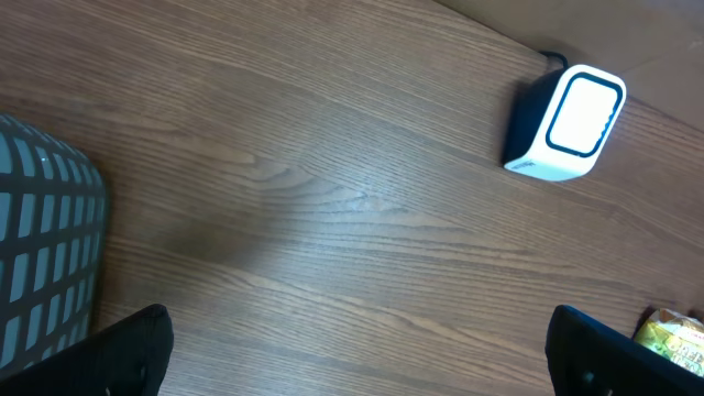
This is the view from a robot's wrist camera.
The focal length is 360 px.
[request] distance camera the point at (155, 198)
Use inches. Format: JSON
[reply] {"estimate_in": 14.4}
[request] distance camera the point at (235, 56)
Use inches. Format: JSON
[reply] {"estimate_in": 15.1}
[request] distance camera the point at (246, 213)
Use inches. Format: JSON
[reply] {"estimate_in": 15.2}
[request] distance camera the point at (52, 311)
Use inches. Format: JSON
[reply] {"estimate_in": 10.2}
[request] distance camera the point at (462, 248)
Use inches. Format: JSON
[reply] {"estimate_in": 17.5}
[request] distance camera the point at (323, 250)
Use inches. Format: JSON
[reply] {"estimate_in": 15.9}
